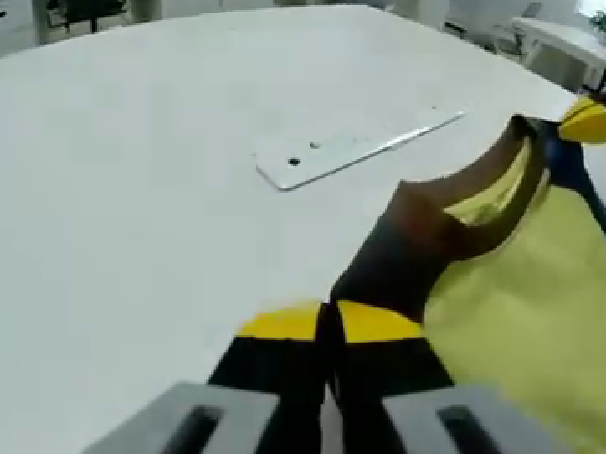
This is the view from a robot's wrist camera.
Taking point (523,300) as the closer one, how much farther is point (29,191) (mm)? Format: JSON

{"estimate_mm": 65}

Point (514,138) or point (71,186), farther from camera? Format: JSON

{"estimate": "point (71,186)"}

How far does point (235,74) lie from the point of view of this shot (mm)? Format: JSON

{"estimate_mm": 448}

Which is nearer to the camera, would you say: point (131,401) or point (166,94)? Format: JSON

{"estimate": "point (131,401)"}

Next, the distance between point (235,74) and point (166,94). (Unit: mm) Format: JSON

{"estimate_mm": 107}

